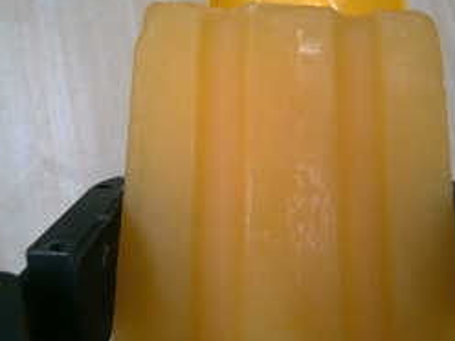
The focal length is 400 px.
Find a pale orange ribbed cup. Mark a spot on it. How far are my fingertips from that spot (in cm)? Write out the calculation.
Where the fingertips would meet: pixel (273, 191), depth ~ 11.2 cm
Pale orange ribbed cup: pixel (283, 206), depth ~ 7.6 cm
Forward = object depth - fingertip depth = 7.6 - 11.2 = -3.6 cm
Right of the fingertips ~ -0.1 cm
Down from the fingertips ~ 0.1 cm
Distance = sqrt(forward**2 + right**2 + down**2) = sqrt((-3.6)**2 + (-0.1)**2 + 0.1**2) = 3.6 cm
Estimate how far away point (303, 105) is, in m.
0.079
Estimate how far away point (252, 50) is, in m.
0.081
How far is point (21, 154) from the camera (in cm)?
19.1
